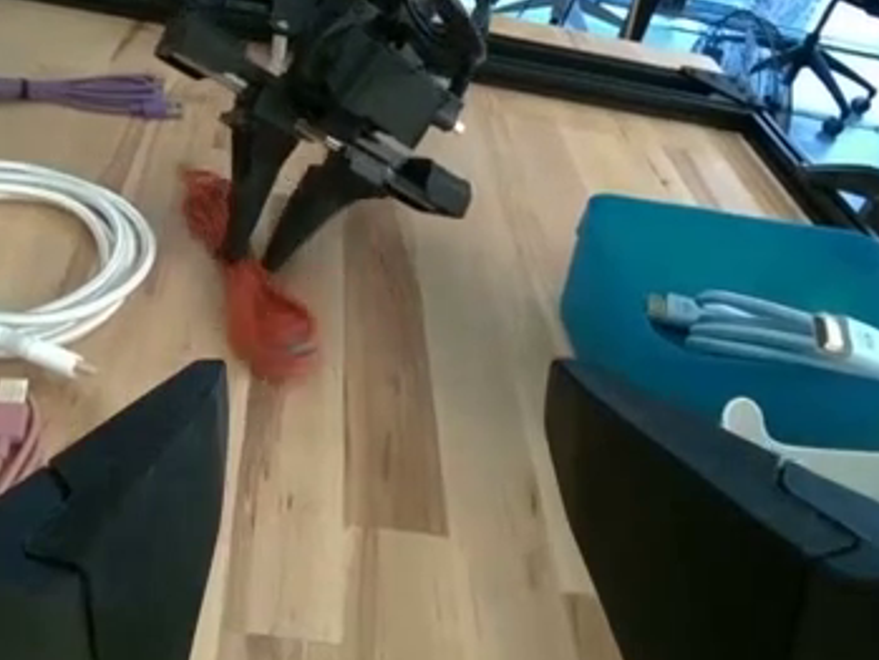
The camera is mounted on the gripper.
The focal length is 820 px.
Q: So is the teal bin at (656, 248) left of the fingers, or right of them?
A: Right.
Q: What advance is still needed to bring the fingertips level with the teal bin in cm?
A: 32.9cm.
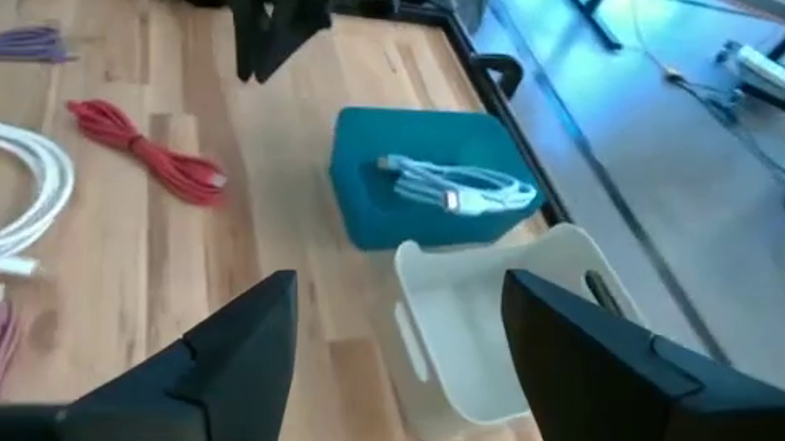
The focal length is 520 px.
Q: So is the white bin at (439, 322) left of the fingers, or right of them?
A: Right.
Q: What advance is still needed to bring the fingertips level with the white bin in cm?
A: 28.2cm.
